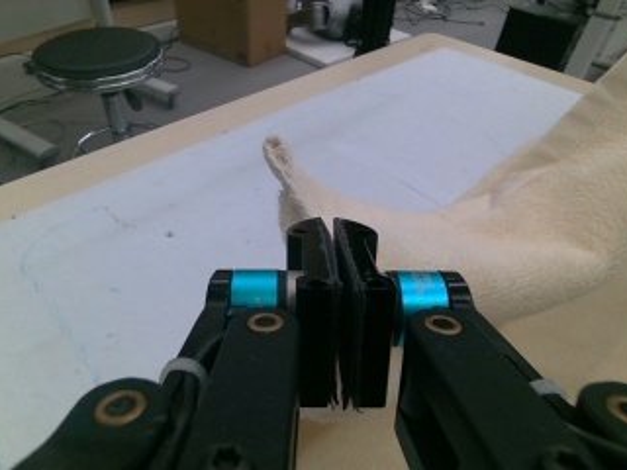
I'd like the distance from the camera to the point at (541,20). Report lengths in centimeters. roughly 183.1 centimeters
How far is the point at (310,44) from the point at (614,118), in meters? roughly 2.285 meters
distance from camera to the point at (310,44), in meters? roughly 2.270 meters
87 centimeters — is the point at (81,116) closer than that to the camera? no
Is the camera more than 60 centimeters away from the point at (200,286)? no
